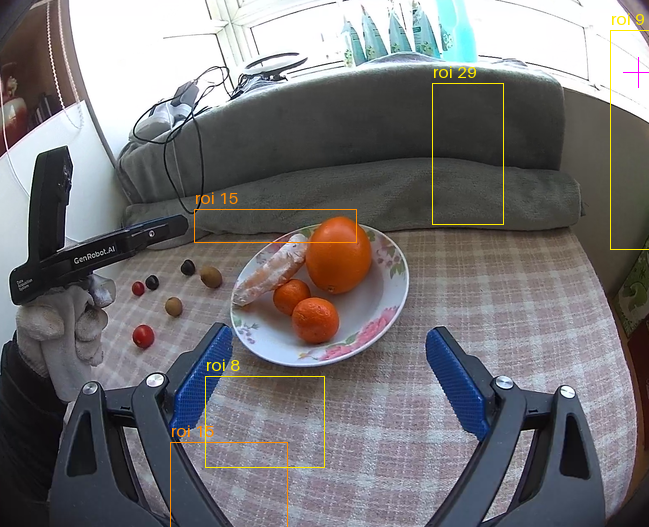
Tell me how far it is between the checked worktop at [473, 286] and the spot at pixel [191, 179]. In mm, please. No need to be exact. 462
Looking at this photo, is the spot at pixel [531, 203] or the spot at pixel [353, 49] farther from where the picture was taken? spot at pixel [353, 49]
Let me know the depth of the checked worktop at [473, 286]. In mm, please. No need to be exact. 233
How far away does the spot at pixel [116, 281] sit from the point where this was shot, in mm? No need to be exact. 417
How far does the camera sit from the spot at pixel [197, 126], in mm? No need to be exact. 327
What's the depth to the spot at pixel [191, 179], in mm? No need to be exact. 403
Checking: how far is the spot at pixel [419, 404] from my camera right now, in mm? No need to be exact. 168
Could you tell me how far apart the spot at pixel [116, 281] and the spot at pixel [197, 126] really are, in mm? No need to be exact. 364
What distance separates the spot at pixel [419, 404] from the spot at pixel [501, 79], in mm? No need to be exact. 346
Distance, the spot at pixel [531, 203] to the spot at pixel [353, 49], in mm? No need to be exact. 562
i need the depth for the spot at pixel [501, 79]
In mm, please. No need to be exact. 186
